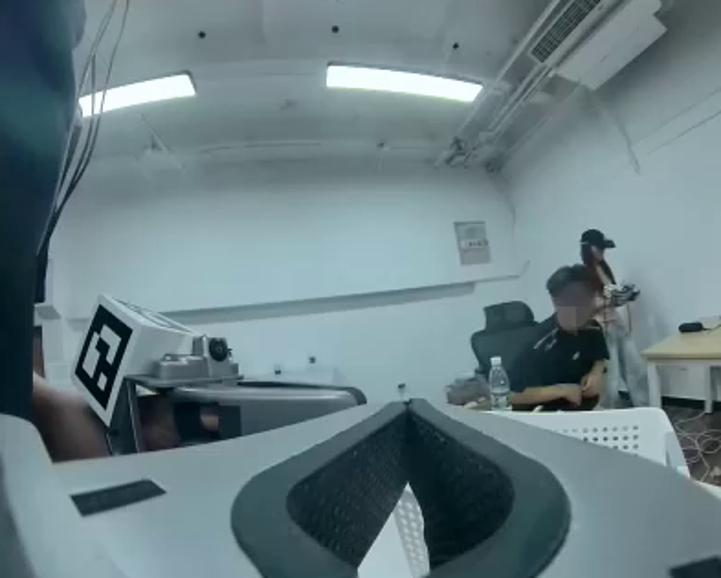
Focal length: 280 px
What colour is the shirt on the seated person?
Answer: Black.
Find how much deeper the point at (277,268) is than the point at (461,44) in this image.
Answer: Approx. 111 cm.
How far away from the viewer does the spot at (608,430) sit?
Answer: Approx. 31 cm.
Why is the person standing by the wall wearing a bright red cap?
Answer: The cap on the person standing by the wall is black, not red.
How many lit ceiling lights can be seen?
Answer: There are two lit ceiling lights.
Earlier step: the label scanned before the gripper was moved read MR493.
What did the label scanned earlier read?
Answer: The label scanned earlier read MR493.
